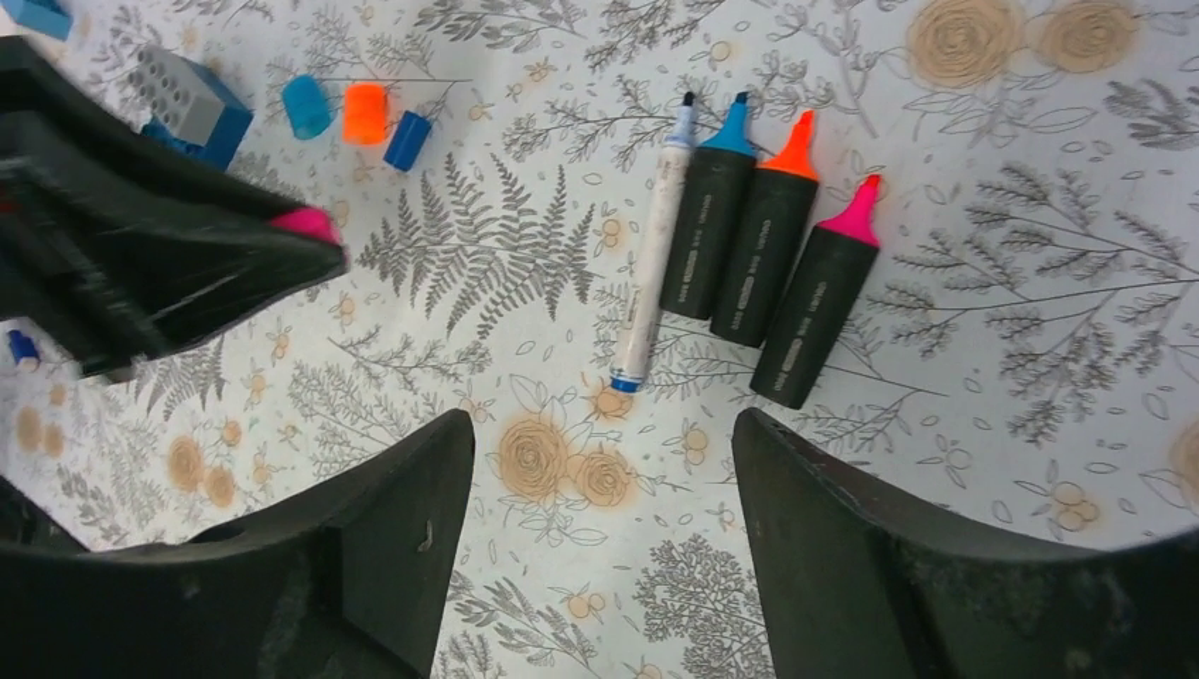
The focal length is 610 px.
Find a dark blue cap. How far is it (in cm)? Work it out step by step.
Location: (413, 130)
Edge pixels: (395, 166), (419, 116)
Span in pixels = √((419 - 395)² + (166 - 116)²) = 55 px
Physical span ≈ 3.0 cm
Depth = focal length × physical span / span in pixels = 610 × 3.0 / 55 = 33.3 cm
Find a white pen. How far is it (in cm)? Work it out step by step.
Location: (631, 361)
Edge pixels: (625, 390), (685, 94)
Span in pixels = √((685 - 625)² + (390 - 94)²) = 302 px
Physical span ≈ 13.7 cm
Depth = focal length × physical span / span in pixels = 610 × 13.7 / 302 = 27.7 cm
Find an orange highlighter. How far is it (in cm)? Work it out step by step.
Location: (785, 187)
Edge pixels: (733, 341), (810, 110)
Span in pixels = √((810 - 733)² + (341 - 110)²) = 243 px
Physical span ≈ 10.0 cm
Depth = focal length × physical span / span in pixels = 610 × 10.0 / 243 = 25.1 cm
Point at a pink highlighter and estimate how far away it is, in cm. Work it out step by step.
Location: (843, 244)
Edge pixels: (774, 401), (874, 175)
Span in pixels = √((874 - 774)² + (401 - 175)²) = 247 px
Physical span ≈ 9.9 cm
Depth = focal length × physical span / span in pixels = 610 × 9.9 / 247 = 24.4 cm
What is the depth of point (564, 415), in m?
0.309
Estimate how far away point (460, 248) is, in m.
0.336
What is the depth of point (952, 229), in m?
0.239
